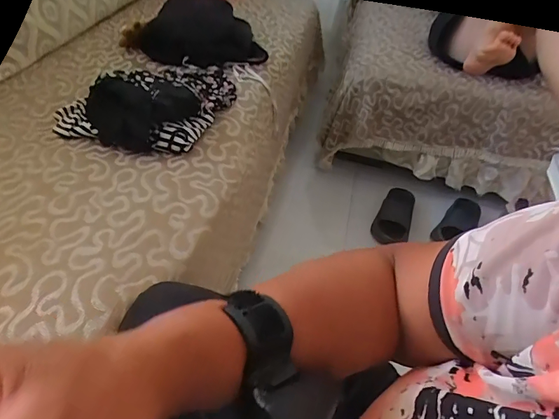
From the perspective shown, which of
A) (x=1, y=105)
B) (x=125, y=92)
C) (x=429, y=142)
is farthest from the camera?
(x=429, y=142)

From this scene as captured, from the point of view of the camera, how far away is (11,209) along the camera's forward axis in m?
0.59

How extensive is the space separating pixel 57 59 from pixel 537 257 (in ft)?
3.39

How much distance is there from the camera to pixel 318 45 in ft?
4.56

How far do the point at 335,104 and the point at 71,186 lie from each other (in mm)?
792

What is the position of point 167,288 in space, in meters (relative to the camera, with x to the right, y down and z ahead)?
(-0.140, 0.099, 0.502)

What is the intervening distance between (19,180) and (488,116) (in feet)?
3.25

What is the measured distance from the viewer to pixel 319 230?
152.9 centimetres

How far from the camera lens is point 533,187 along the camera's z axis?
42.63 inches

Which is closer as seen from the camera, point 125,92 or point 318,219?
point 125,92

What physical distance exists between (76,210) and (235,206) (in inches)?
10.44

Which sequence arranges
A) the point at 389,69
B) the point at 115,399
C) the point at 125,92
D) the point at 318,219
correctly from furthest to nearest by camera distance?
the point at 318,219 → the point at 389,69 → the point at 125,92 → the point at 115,399

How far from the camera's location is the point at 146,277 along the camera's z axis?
0.55 meters

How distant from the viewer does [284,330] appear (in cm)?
23.8

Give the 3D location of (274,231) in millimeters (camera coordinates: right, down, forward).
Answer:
(-18, 87, 1578)

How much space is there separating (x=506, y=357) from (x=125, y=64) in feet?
3.06

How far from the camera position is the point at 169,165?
70.6 centimetres

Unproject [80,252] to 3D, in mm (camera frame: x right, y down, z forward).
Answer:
(-271, 59, 544)

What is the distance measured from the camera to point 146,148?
71.1 cm

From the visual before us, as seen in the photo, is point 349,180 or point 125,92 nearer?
point 125,92

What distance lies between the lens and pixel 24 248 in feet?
1.77

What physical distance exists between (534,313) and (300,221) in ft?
4.25

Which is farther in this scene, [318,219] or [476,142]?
[318,219]
